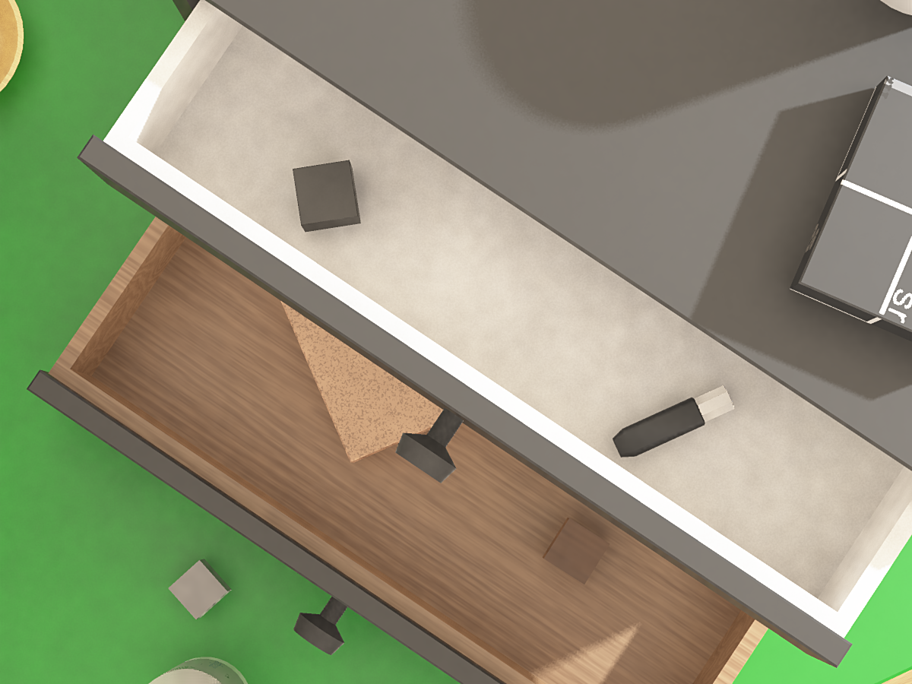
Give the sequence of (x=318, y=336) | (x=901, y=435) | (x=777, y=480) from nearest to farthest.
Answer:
(x=901, y=435), (x=777, y=480), (x=318, y=336)

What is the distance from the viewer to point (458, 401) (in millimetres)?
925

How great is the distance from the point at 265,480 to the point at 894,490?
1.202 ft

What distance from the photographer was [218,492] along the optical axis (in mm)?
1119

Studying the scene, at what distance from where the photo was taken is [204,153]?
101.4 centimetres

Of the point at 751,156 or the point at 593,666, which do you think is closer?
the point at 751,156

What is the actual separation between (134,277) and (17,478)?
0.148 m

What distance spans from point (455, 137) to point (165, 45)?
1.190ft

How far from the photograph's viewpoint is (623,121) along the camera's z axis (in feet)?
3.012

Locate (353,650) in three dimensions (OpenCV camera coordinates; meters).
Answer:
(-0.056, 0.168, 1.209)

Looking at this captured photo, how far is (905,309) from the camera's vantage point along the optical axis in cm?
88.6

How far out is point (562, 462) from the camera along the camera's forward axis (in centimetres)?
92.3

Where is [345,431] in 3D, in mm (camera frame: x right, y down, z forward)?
(-58, 47, 1173)

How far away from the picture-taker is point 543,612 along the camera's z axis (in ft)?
3.920

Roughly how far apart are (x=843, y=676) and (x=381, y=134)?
1.365 feet

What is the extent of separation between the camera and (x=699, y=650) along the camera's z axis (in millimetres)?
1193

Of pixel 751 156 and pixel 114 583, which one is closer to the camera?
pixel 751 156
